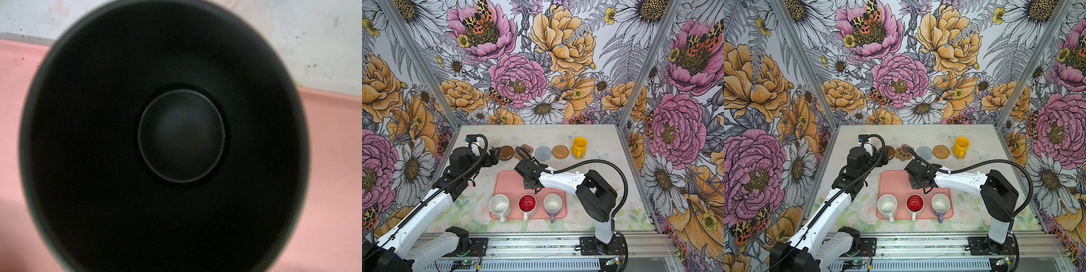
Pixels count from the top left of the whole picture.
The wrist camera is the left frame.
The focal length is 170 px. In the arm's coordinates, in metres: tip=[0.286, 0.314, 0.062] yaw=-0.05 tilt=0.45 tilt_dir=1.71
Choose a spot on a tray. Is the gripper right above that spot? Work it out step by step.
Tray: at (356, 179)
Spot straight below the gripper: (186, 192)
Error right in the picture ~ 0.135 m
Error up in the picture ~ 0.013 m
Picture right, in the arm's axes = (cos(yaw), sin(yaw)) = (cos(-0.05), sin(-0.05)) = (0.999, -0.050)
Picture up, in the arm's axes = (-sin(yaw), cos(yaw)) = (0.050, 0.999)
Move = error right * picture right + error up * picture up = 0.135 * (0.999, -0.050) + 0.013 * (0.050, 0.999) = (0.136, 0.006) m
Target = tip + move = (0.286, 0.314) + (0.136, 0.006) = (0.422, 0.320) m
Length of the move = sqrt(0.136**2 + 0.006**2) = 0.136 m
Lined up (within 0.02 m)? 0.136 >= 0.02, so no
